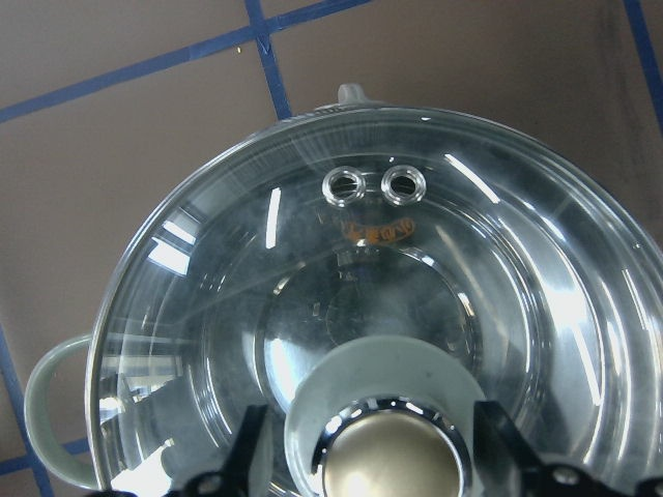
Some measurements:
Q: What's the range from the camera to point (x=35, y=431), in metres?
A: Around 0.21 metres.
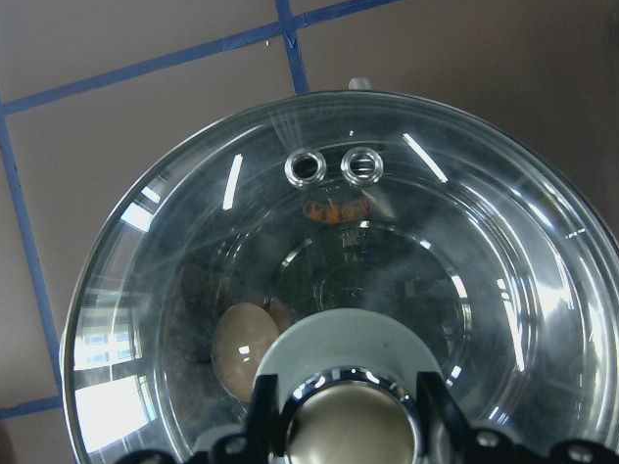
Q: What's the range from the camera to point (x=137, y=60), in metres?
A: Around 0.35 metres.
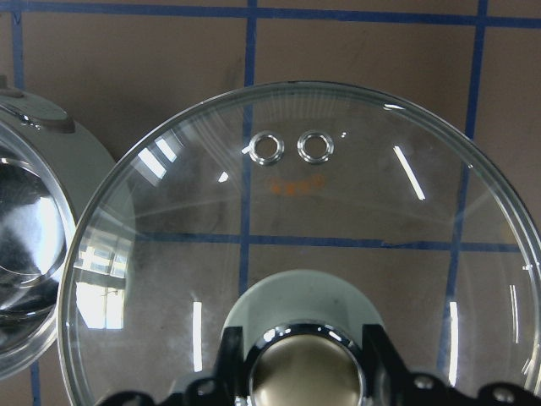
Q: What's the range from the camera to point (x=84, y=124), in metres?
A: Around 0.42 metres.
